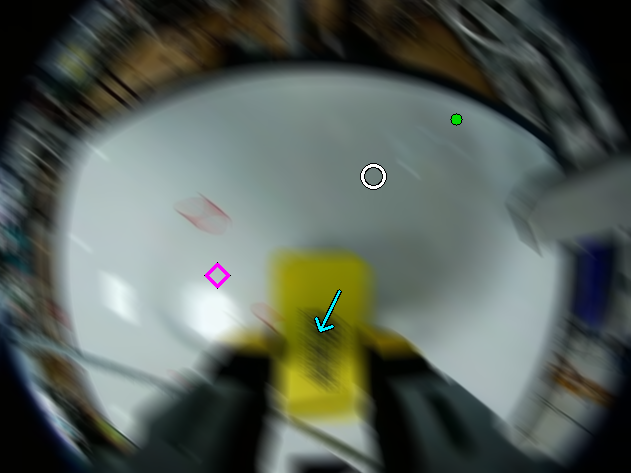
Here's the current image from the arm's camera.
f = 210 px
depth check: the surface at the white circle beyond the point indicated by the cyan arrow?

Yes

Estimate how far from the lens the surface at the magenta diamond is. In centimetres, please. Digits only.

14.3

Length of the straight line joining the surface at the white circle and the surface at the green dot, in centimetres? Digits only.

13.2

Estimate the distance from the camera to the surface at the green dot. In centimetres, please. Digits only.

15.7

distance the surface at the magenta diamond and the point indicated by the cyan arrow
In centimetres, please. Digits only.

9.4

